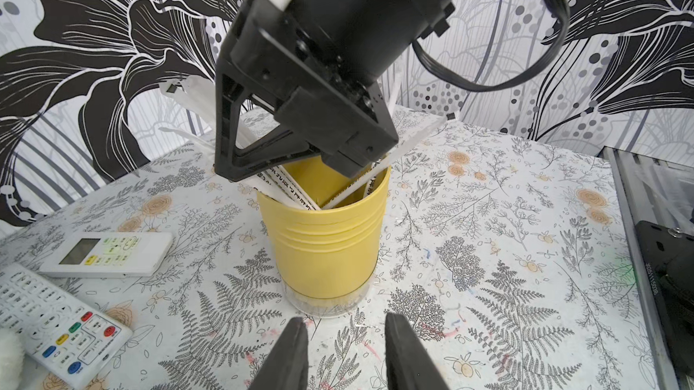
To come in line with the gripper, the remote located at <70, 337> has to travel across the image to the right.
Looking at the image, the remote located at <70, 337> is positioned relative to the yellow cup located at <324, 244> in this vertical direction: down.
For the yellow cup located at <324, 244> to get to the remote located at <70, 337>, it must be dragged across the image to the left.
